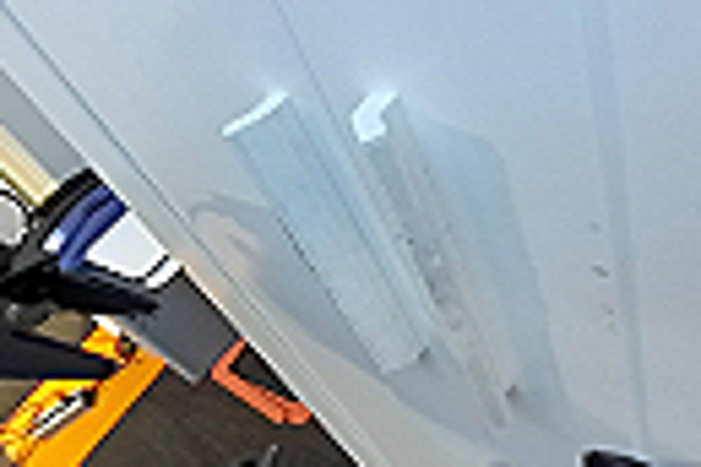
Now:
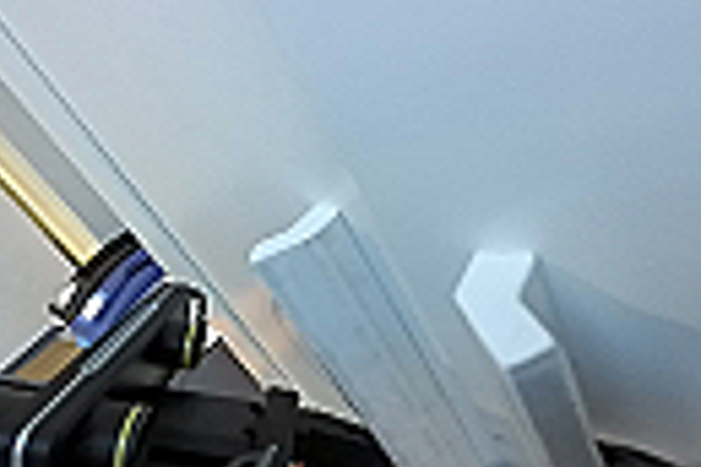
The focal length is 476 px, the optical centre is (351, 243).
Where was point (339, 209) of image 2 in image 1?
[287, 95]
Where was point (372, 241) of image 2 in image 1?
[307, 125]
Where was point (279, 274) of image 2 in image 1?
[246, 145]
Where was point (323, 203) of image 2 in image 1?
[273, 93]
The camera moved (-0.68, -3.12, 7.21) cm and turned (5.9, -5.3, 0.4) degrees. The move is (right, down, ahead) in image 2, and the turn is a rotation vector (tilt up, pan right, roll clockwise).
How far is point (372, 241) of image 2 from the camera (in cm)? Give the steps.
Same point in image 1: (307, 125)
Lens distortion: small
With the camera's turn undone = (307, 125) rotated by (-5.9, 5.3, -0.4) degrees = (351, 176)
Disparity in y = 176 − 241 = -65 px
Pixels from centre = 176 − 243 = -67 px
Depth = (focal length × move down − pixels from centre × move ahead) ÷ disparity = (476 × (-3.12) − (-67) × 7.21) ÷ (-65) = (-1485.12 − (-483.07)) ÷ (-65) = -1002.05 ÷ (-65) = 15.4 cm
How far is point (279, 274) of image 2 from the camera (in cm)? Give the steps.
Same point in image 1: (246, 145)
Lens distortion: small
With the camera's turn undone = (246, 145) rotated by (-5.9, 5.3, -0.4) degrees = (292, 197)
Disparity in y = 197 − 274 = -77 px
Pixels from centre = 197 − 243 = -46 px
Depth = (focal length × move down − pixels from centre × move ahead) ÷ disparity = (476 × (-3.12) − (-46) × 7.21) ÷ (-77) = (-1485.12 − (-331.66)) ÷ (-77) = -1153.46 ÷ (-77) = 15.0 cm
